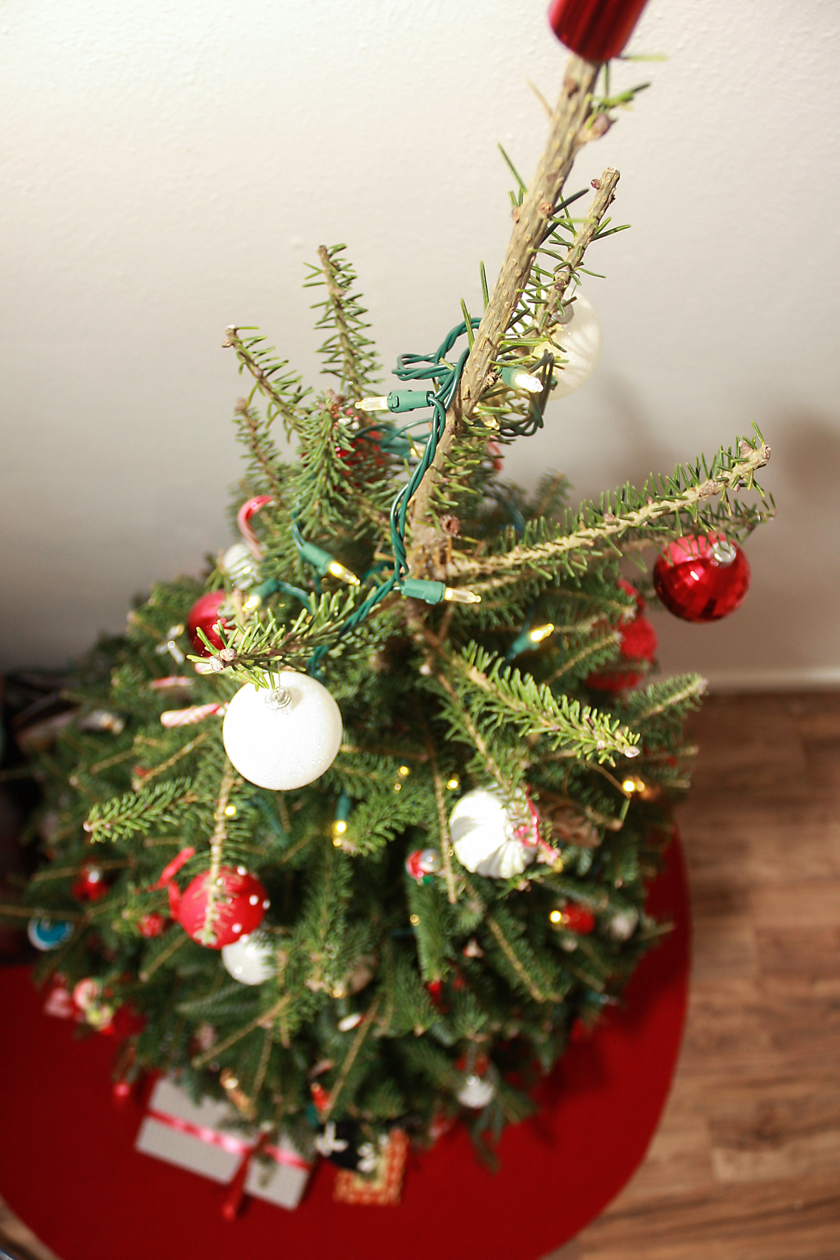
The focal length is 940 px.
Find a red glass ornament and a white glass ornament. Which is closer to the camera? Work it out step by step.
Red glass ornament: at (702, 577), depth ≈ 62.6 cm
White glass ornament: at (282, 731), depth ≈ 50.8 cm
Compare the depths: 50.8 < 62.6
Closer to the camera: white glass ornament
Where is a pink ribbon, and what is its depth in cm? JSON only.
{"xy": [227, 1140], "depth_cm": 118.1}
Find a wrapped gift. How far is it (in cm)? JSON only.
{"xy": [221, 1148], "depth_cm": 118.2}
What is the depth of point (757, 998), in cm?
137.6
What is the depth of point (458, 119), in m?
0.662
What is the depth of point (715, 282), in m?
0.783
